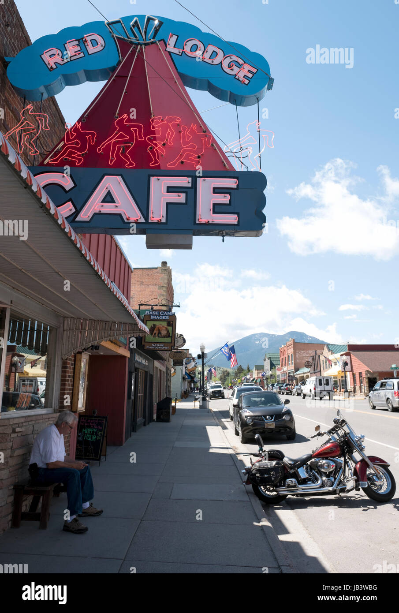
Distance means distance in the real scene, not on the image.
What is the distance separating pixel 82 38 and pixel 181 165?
2.96m

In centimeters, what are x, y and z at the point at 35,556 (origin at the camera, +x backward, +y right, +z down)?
(-432, -167, 253)

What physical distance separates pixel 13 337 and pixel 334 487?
506 centimetres

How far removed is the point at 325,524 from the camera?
559cm

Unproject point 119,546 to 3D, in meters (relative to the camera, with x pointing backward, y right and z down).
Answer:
(-4.64, -0.87, 2.61)

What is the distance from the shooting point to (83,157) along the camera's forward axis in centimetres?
672

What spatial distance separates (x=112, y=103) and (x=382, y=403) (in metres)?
22.9

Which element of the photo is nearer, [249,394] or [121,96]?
[121,96]

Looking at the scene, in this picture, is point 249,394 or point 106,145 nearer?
point 106,145

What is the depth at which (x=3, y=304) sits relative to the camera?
527 centimetres

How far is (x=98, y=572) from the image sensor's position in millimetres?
3967

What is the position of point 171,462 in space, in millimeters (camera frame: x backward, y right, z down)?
(-9766, -647, 3584)

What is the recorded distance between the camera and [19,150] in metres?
6.66

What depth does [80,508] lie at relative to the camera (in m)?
5.13

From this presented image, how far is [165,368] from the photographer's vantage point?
29.3 m

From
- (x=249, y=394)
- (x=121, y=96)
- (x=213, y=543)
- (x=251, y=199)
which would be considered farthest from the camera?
(x=249, y=394)

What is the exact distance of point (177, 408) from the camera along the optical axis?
31.6 m

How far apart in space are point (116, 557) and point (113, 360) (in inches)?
339

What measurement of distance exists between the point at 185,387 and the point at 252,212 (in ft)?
188

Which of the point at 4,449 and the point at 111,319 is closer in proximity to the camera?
the point at 4,449

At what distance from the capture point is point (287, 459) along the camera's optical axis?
6.52 metres

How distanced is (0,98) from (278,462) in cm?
692

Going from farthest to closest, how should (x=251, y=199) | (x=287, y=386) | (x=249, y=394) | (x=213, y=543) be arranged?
(x=287, y=386)
(x=249, y=394)
(x=251, y=199)
(x=213, y=543)
